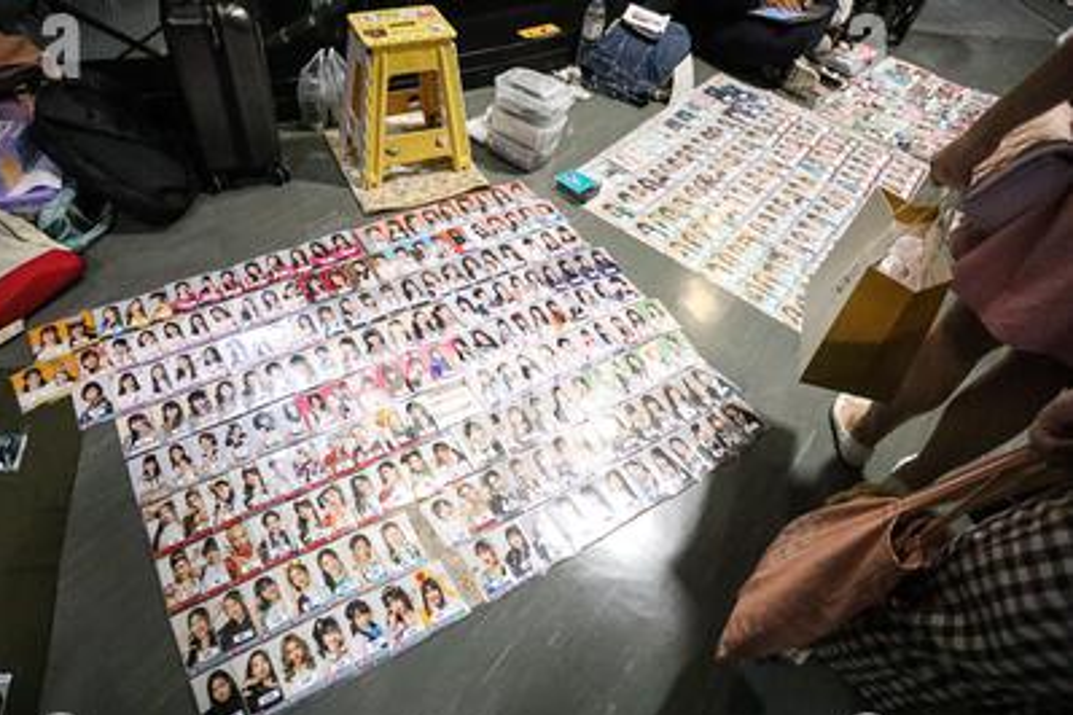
Is the black bag near (114, 149) more remote from the camera than the white plastic bag near (310, 92)?
=> no
the blue cloth near (636, 63) or the tote bag near (856, 557) nearer to camera
=> tote bag
Work out how far pixel (912, 517) is from the camera's viewpoint. Answer in feet. Just the number.
=> 3.1
Could you tell me how far apart the white plastic bag near (310, 92) and the black bag near (114, 149) really are, in feet? Just the number.
=> 1.9
